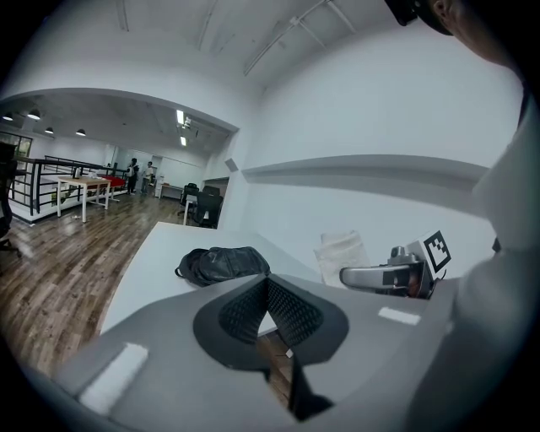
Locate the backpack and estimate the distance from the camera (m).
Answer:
(221, 264), 0.50 m
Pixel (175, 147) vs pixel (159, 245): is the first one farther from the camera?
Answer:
yes
